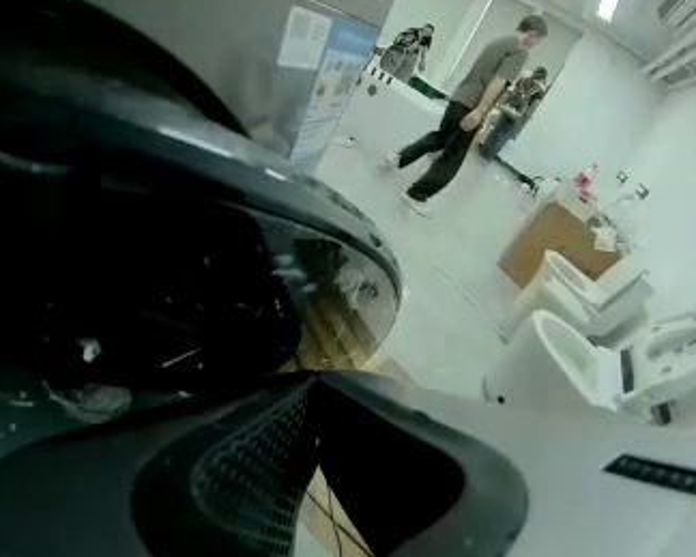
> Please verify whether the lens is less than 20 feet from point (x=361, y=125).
yep
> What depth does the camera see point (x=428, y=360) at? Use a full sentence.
Point (x=428, y=360) appears at a camera distance of 4.7 feet.
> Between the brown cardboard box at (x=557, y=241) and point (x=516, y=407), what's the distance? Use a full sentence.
The brown cardboard box at (x=557, y=241) and point (x=516, y=407) are 4.0 feet apart.
